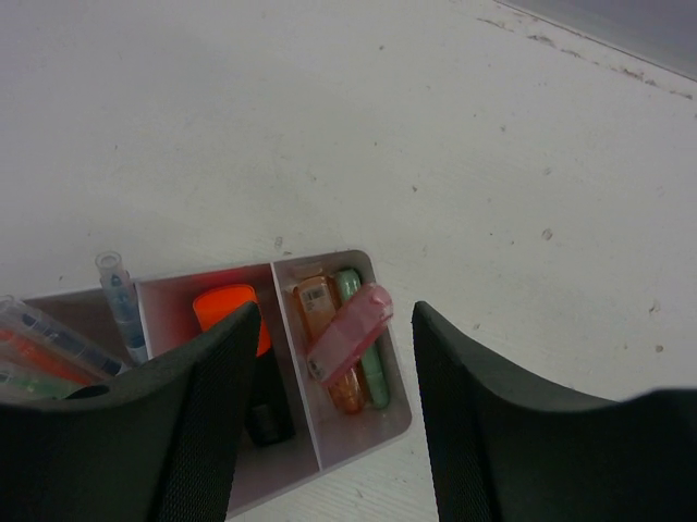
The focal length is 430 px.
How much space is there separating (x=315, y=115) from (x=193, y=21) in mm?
114

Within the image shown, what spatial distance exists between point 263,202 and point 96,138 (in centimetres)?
12.2

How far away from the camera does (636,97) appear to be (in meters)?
0.32

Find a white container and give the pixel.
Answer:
(365, 430)

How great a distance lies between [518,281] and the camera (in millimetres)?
288

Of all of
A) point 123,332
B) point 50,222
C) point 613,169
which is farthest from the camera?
point 613,169

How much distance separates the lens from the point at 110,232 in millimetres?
275

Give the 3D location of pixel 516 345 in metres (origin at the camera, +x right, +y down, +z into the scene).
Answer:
(0.107, 0.054, 0.280)

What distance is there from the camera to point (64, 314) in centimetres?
15.4

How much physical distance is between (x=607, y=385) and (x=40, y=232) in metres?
0.39

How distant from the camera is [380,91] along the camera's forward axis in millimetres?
304

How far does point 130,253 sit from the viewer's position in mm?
273

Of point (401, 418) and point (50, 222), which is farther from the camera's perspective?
point (50, 222)

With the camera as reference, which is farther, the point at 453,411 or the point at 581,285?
the point at 581,285

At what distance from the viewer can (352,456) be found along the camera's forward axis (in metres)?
0.18

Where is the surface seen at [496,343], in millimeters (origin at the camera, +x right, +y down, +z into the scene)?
(93, 52, 280)

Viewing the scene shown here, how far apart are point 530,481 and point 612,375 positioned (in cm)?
26.8

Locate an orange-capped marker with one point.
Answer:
[223, 308]

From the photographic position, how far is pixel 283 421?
0.23m
